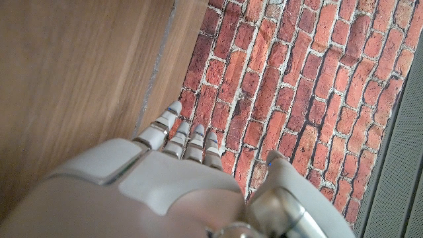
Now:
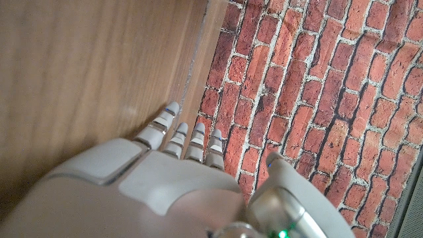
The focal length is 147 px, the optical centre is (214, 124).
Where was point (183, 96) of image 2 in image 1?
[148, 92]
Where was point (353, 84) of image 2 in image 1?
[321, 93]
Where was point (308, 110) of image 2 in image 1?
[281, 115]
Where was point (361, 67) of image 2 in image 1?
[328, 77]
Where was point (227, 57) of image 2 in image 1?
[204, 59]
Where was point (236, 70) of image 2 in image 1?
[213, 73]
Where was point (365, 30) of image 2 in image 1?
[331, 44]
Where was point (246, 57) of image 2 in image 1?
[224, 61]
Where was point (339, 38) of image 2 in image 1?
[309, 49]
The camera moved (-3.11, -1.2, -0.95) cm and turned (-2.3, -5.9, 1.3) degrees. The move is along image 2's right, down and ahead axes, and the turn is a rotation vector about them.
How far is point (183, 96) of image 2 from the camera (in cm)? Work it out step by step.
In image 1: (148, 92)
Lens distortion: small
Corrected for the turn = (148, 92) rotated by (2.3, 5.9, -1.3) degrees = (164, 88)
Parallax in x = 164 - 183 = -19 px
Pixels from centre = 164 - 214 = -50 px
Depth = (focal length · move right - pixels from centre · move ahead) / parallax = (147 · (-3.11) - (-50) · (-0.95)) / (-19) = (-457.17 - 47.5) / (-19) = -504.67 / (-19) = 26.6 cm
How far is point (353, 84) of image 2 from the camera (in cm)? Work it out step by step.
In image 1: (321, 93)
Lens distortion: small
Corrected for the turn = (321, 93) rotated by (2.3, 5.9, -1.3) degrees = (347, 81)
Parallax in x = 347 - 353 = -6 px, too small to triangulate
Estimated depth ≈ 52.6 cm
